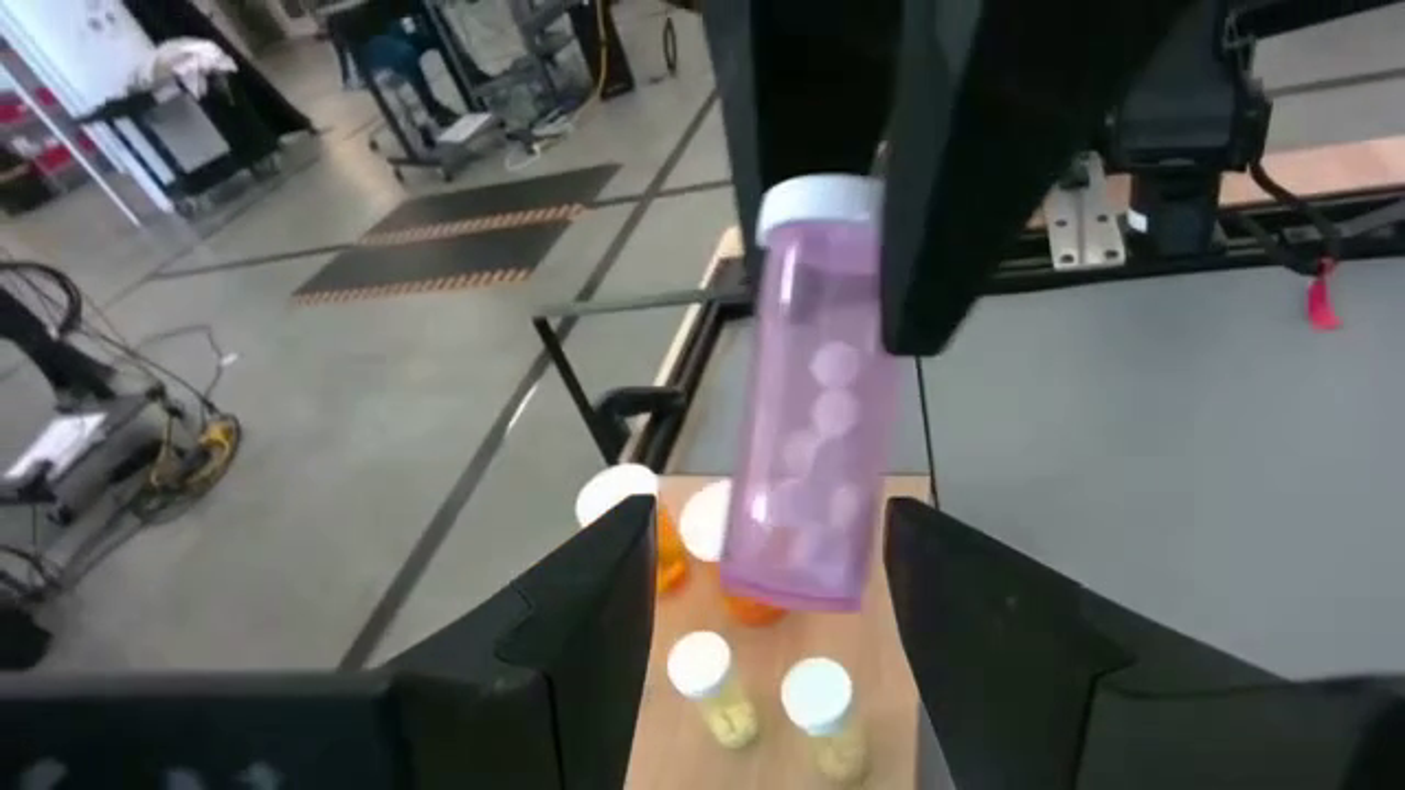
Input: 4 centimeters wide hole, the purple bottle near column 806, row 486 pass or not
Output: Yes.
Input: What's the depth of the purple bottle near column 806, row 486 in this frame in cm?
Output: About 10.0 centimeters.
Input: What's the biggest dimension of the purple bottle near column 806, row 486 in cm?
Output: About 6.2 centimeters.
